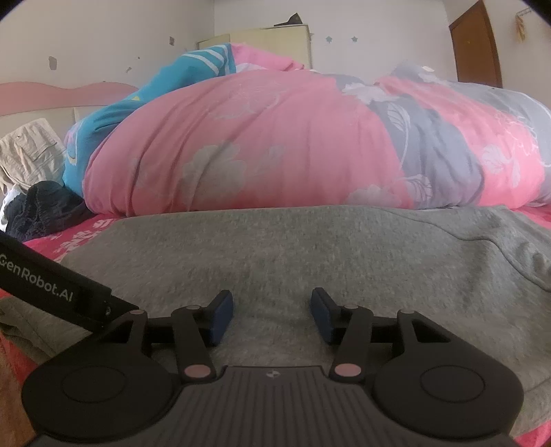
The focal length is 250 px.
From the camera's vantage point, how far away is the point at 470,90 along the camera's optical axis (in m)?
0.398

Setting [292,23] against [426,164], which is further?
[292,23]

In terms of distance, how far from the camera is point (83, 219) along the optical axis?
1.368 feet

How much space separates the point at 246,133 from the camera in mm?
319

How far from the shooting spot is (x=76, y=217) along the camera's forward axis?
15.60 inches

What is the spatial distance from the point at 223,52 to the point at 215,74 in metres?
0.051

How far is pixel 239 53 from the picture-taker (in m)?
0.400

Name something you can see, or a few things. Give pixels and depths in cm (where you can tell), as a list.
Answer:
- grey sweatshirt (310, 248): 19.8 cm
- dark garment (45, 206)
- cabinet (269, 41): 174.8 cm

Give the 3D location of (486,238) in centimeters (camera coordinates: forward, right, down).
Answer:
(14.9, 16.4, 0.0)

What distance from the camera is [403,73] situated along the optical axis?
1.798 feet

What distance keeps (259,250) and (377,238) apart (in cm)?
9.6

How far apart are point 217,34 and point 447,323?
3.139 metres

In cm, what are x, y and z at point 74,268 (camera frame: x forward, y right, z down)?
(18.9, -18.9, 2.9)

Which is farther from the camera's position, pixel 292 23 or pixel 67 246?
pixel 292 23

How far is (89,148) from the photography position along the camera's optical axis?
1.048 ft

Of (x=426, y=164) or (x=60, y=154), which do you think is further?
(x=60, y=154)

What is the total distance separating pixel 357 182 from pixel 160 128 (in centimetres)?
28.5

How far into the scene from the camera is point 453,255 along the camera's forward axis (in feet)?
0.532
